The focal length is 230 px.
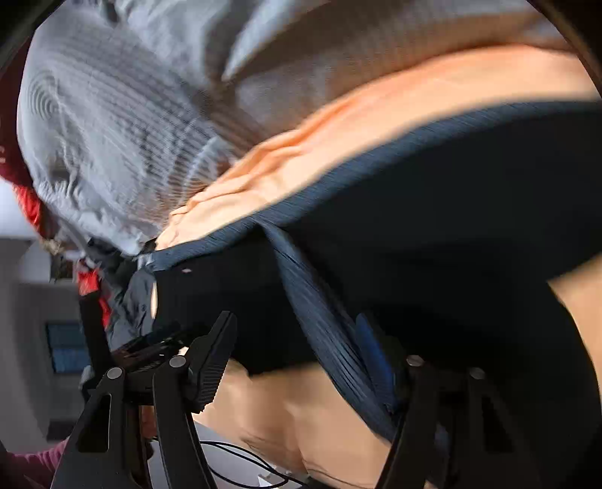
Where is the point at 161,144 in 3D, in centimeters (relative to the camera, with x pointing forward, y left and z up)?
(22.3, 16.4, 13.3)

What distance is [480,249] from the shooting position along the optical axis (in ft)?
0.381

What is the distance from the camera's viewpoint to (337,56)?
0.465 feet

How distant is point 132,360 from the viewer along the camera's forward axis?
0.508ft

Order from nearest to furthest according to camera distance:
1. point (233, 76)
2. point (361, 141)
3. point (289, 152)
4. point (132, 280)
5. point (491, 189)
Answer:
1. point (491, 189)
2. point (233, 76)
3. point (361, 141)
4. point (289, 152)
5. point (132, 280)

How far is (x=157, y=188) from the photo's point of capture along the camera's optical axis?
0.973 feet

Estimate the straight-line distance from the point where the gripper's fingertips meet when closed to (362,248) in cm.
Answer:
8.1

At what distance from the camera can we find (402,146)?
0.526 feet

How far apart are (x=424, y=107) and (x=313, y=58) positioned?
0.106 m

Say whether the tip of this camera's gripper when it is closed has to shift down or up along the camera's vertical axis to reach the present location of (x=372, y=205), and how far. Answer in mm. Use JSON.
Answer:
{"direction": "up", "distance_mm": 76}

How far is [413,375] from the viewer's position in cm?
6.8

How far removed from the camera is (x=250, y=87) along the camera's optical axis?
17.4 cm

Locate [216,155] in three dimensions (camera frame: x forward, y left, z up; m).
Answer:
(0.251, 0.097, 0.120)

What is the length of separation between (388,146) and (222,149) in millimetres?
184

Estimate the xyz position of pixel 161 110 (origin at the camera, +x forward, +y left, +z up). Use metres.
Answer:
(0.179, 0.143, 0.153)

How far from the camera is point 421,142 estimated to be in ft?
0.487

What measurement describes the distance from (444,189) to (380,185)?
0.174 ft

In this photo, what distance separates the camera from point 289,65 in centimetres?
15.1

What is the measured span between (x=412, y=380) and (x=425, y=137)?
0.170 metres

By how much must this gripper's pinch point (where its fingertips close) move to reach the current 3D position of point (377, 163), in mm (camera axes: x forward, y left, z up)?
(45, -65, 112)

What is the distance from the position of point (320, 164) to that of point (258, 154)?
0.076 m

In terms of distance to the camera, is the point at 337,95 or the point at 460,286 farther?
the point at 337,95

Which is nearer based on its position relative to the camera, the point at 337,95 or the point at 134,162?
the point at 337,95

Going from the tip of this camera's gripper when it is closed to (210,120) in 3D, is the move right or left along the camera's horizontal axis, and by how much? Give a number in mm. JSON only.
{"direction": "left", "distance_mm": 92}

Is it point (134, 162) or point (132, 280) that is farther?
point (132, 280)

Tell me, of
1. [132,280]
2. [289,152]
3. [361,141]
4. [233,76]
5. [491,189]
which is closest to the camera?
[491,189]

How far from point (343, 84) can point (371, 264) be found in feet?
0.557
